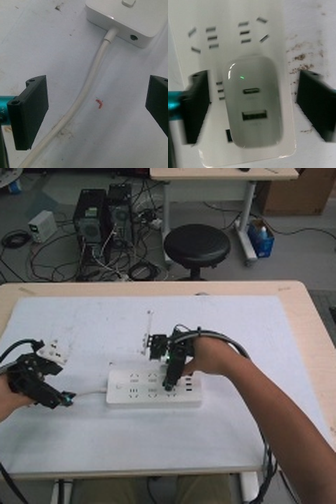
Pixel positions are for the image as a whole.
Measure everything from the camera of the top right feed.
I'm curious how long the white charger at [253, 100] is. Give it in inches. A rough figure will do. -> 3 in.
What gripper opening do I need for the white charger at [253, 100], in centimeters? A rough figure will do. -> Probably around 4 cm.
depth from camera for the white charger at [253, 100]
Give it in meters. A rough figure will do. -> 0.12 m or so.
